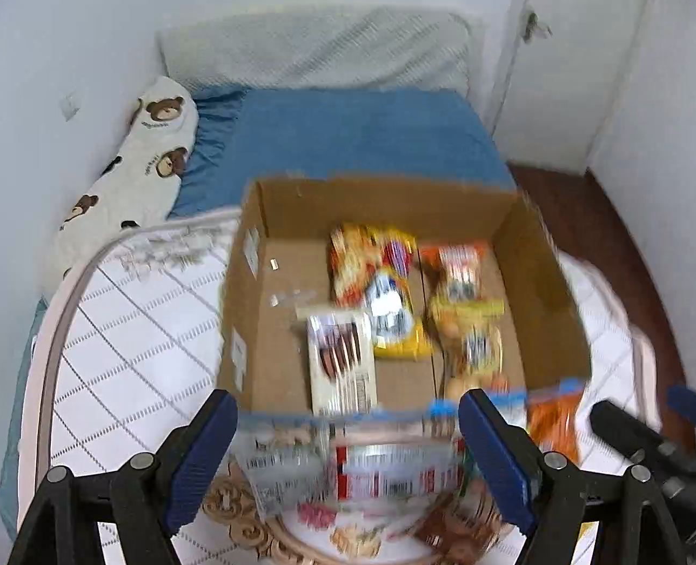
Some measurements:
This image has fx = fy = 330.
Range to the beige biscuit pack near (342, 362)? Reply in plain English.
It's roughly 306 mm from the lens.
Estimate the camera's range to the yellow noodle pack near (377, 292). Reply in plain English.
Roughly 351 mm.
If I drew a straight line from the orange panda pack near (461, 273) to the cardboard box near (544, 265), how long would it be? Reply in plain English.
My estimate is 104 mm.
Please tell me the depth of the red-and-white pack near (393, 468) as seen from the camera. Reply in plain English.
295 mm.
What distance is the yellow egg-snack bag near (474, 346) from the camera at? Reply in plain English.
Its depth is about 319 mm.
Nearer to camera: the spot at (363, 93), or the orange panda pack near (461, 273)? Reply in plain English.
Closer: the orange panda pack near (461, 273)
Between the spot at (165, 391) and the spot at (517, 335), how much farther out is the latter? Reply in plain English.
79 mm.
